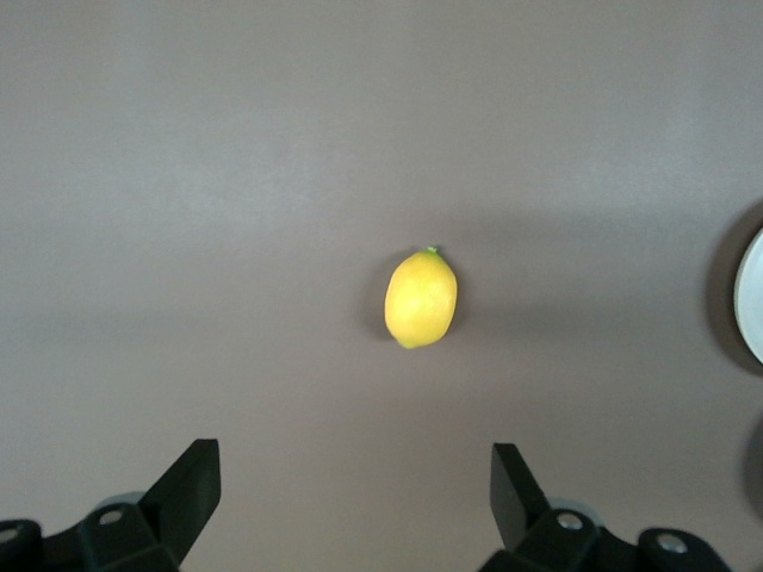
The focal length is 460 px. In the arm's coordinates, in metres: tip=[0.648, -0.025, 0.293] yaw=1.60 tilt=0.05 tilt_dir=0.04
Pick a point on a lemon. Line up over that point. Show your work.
Lemon: at (420, 303)
Going straight down, the gripper lands at: (374, 311)
Error right in the image ≈ 0.041 m
Error up in the image ≈ 0.018 m
Image right, in the arm's axes = (cos(yaw), sin(yaw)) = (cos(1.60), sin(1.60)) = (-0.029, 1.000)
Image up, in the arm's axes = (-sin(yaw), cos(yaw)) = (-1.000, -0.029)
Move = error right × image right + error up × image up = 0.041 × (-0.029, 1.000) + 0.018 × (-1.000, -0.029) = (-0.019, 0.040) m
Target = tip + move = (0.648, -0.025) + (-0.019, 0.040) = (0.629, 0.015) m
Distance to move = √((-0.019)² + 0.040²) = 0.044 m
Already lined up (within 0.02 m)? 0.044 ≥ 0.02, so no
